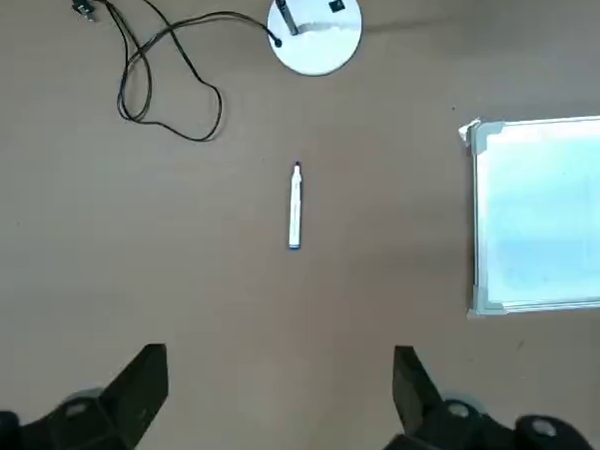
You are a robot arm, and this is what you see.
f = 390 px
Pixel (266,357) is at a depth of sixty-four centimetres.
The picture puts pixel (552,138) at a depth of fifty-seven centimetres.
From where the picture was taken, pixel (133,209) is about sixty-two centimetres away.
In camera coordinates, pixel (38,415) has a depth of sixty-seven centimetres.
The segment joining pixel (133,209) and pixel (38,415) has a length of forty-one centimetres.
Pixel (230,99) is at a depth of sixty centimetres.
